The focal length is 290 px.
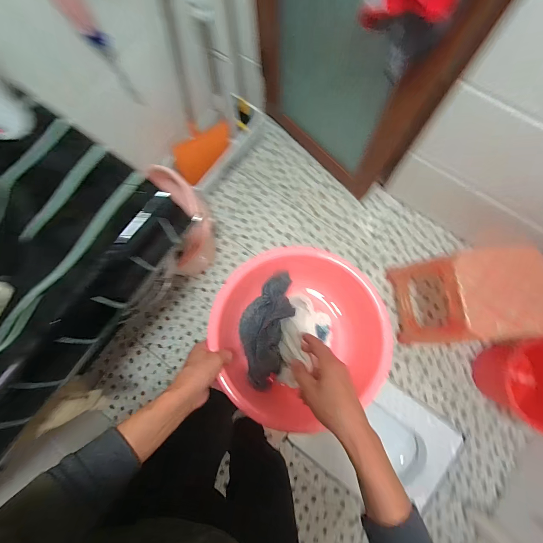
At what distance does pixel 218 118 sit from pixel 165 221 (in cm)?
84.4

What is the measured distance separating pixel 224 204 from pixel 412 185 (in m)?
0.833

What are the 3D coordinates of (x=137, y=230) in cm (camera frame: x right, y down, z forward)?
(-23.2, -7.1, 49.5)

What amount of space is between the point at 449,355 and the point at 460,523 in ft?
1.991

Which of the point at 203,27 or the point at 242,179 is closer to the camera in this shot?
the point at 203,27

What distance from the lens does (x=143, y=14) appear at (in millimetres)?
748

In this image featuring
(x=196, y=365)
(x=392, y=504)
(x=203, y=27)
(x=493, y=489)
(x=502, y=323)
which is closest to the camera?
(x=392, y=504)

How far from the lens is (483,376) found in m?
1.199

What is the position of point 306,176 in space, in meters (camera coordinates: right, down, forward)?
(0.162, -0.444, 1.326)

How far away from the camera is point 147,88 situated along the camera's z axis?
35.12 inches

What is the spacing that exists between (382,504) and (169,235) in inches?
19.87

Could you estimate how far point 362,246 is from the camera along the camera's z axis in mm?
1270

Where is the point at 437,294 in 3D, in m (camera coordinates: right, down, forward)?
(0.690, 0.094, 1.185)

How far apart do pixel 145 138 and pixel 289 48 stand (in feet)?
1.998

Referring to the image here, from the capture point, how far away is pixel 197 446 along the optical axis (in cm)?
67.3

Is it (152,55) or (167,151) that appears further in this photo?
(167,151)

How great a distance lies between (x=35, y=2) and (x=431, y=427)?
1706mm

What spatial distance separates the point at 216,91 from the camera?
1.078 m

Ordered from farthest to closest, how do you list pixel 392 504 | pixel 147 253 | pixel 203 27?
pixel 203 27 → pixel 147 253 → pixel 392 504

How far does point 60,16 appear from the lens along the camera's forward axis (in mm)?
620

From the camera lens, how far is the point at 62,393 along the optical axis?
0.631m

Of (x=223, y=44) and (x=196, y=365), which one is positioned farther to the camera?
(x=223, y=44)

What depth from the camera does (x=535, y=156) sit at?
88.1 cm
